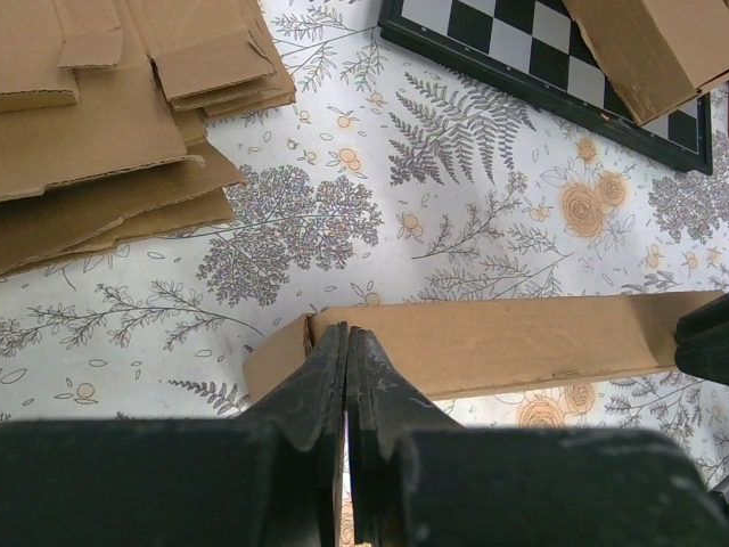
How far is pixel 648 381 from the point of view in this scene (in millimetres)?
372

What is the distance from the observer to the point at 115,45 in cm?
24.3

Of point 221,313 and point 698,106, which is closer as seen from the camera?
point 221,313

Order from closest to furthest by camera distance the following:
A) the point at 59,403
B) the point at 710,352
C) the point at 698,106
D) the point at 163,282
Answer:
the point at 710,352, the point at 59,403, the point at 163,282, the point at 698,106

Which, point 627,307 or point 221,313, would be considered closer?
point 627,307

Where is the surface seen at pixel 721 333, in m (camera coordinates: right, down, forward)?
(0.129, 0.022, 0.176)

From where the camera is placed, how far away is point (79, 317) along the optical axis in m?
0.245

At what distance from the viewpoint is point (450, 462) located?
31mm

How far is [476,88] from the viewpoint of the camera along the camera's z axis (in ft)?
1.230

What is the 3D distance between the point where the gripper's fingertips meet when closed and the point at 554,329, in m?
0.081

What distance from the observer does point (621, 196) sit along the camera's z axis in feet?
1.332

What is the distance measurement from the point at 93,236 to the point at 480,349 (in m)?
0.176

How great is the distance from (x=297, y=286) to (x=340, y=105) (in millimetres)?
128

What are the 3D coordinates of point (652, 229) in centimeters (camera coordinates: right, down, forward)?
(24.1, -3.7, 41.1)

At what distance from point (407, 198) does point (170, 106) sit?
0.508 feet

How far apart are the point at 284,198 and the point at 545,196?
0.202m

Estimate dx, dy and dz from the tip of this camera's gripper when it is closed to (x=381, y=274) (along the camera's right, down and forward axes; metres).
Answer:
(0.014, -0.020, 0.162)

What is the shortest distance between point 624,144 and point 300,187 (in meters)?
0.286

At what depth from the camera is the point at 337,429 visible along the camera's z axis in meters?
0.074

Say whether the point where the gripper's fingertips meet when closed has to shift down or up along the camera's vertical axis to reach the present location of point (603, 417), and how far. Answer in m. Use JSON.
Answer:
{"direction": "down", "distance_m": 0.083}

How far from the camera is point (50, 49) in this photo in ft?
0.802

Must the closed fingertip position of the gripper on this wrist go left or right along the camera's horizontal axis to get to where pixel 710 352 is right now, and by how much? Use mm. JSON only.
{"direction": "right", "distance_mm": 130}

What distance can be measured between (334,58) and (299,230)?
5.03 inches

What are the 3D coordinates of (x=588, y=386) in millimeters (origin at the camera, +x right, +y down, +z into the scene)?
(161, 81, 350)

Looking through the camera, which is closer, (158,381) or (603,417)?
(158,381)

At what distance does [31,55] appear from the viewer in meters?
0.241

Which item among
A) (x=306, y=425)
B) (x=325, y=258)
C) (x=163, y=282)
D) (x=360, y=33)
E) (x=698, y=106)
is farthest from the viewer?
(x=698, y=106)
